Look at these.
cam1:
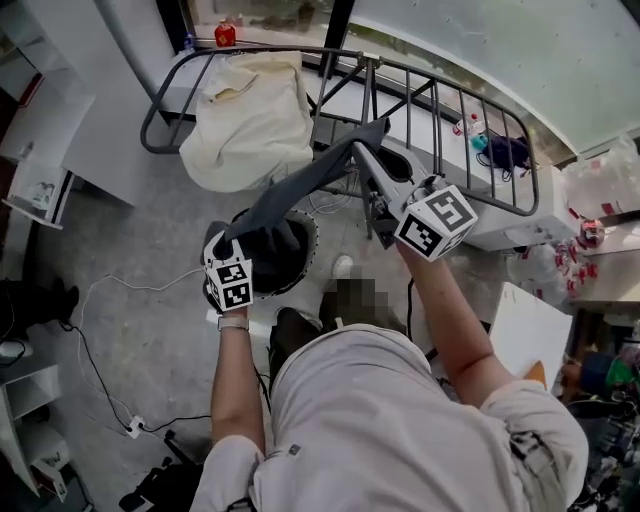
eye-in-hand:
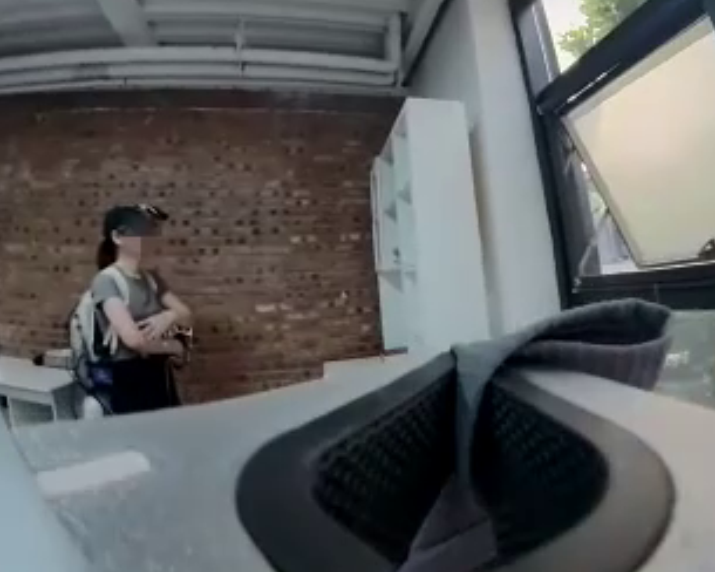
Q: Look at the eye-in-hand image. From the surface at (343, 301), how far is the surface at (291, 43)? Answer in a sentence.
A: Measured in 3D, the distance from the surface at (343, 301) to the surface at (291, 43) is 1.78 metres.
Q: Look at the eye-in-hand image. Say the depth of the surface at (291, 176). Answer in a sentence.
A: The z-distance from the camera to the surface at (291, 176) is 2.28 metres.
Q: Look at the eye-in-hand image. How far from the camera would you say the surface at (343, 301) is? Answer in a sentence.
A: Looking through the camera, the surface at (343, 301) is about 2.33 metres away.
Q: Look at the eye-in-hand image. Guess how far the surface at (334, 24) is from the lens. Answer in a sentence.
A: The surface at (334, 24) has a depth from the camera of 1.98 metres.
